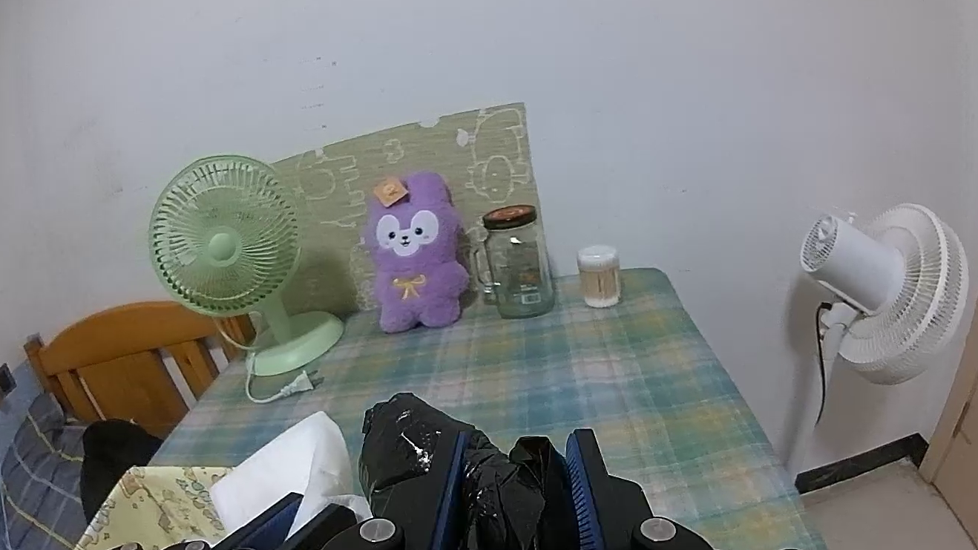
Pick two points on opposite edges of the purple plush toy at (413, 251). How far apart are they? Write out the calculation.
True size ≈ 11.9 cm
Opposite edges: (373, 259), (456, 244)
Size in the image = √((456 − 373)² + (259 − 244)²) = 84 px
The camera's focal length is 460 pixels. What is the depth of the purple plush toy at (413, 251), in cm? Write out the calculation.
Distance = focal length × true size ÷ size in the image = 460 × 11.9 ÷ 84 = 65.2 cm
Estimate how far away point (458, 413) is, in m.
0.453
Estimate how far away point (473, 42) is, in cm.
55.0
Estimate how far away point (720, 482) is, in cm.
31.2
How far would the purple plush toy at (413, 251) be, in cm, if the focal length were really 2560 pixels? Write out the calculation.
Distance = focal length × true size ÷ size in the image = 2560 × 11.9 ÷ 84 = 362.7 cm
